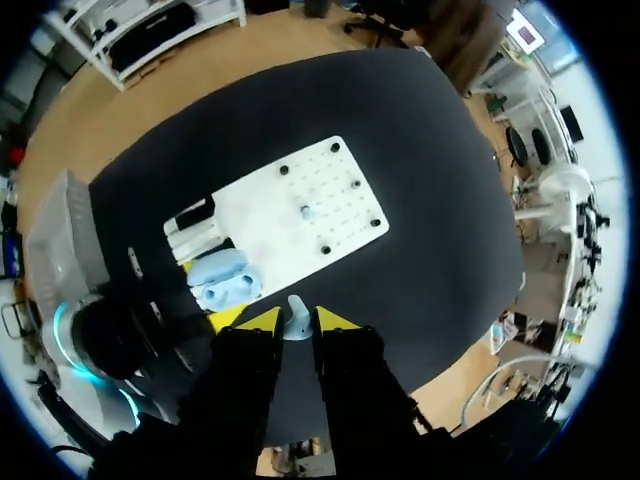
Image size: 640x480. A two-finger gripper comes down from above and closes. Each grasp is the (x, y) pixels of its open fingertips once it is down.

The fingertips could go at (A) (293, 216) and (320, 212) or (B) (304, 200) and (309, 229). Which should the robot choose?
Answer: A

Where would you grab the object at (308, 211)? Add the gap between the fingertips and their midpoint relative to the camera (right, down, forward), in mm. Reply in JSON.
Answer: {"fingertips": [[291, 217], [322, 209]], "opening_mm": 43, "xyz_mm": [1, -26, 280]}

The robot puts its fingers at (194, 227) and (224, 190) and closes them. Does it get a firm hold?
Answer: No

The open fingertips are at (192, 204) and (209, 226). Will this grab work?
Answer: Yes

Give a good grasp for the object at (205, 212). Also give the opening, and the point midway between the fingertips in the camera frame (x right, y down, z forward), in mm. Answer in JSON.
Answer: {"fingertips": [[195, 202], [206, 228]], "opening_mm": 41, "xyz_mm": [-145, -25, 263]}

